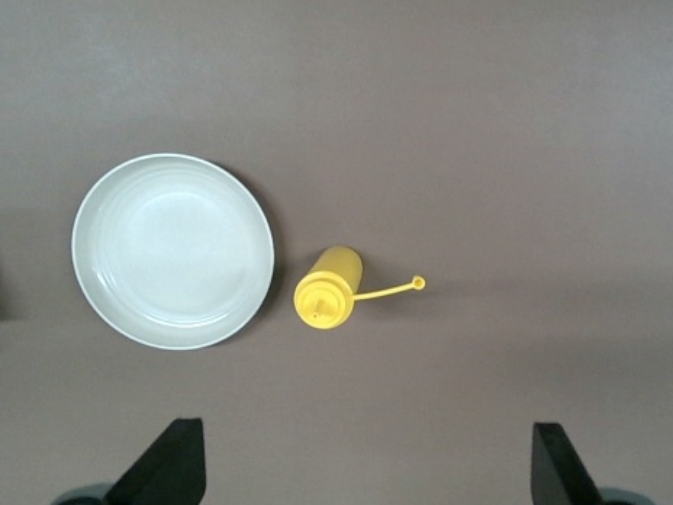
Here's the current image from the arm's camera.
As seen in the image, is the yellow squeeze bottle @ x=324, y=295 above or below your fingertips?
above
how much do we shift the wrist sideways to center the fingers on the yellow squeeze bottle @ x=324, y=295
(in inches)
2.1 inches left
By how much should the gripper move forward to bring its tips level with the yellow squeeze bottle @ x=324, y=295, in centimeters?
27.3 centimeters
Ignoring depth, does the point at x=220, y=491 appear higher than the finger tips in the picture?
no
